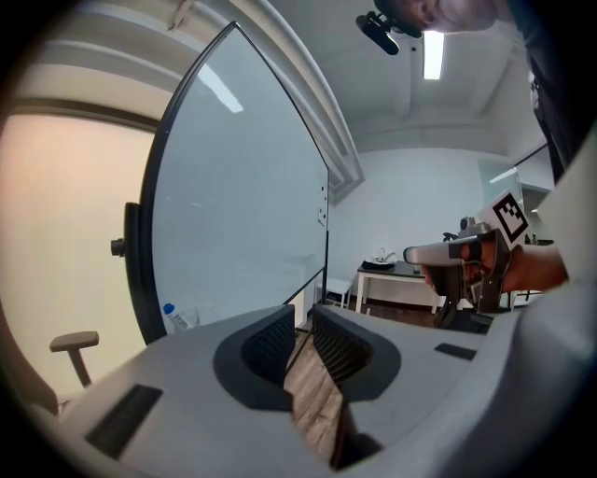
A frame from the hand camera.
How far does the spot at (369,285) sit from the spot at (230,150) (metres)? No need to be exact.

about 2.38 metres

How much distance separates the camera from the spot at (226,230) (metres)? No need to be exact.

about 0.28 metres

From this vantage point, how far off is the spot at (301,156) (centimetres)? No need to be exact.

about 64 centimetres

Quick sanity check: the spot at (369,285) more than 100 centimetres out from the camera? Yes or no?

yes

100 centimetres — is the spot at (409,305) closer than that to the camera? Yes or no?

no

